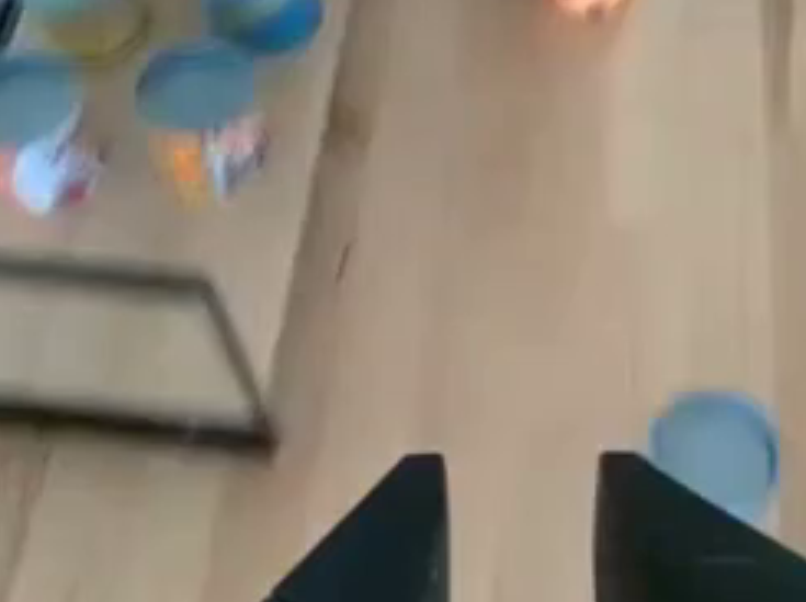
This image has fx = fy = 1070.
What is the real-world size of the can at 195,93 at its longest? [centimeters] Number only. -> 8.3
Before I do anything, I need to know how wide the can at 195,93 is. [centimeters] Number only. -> 5.1
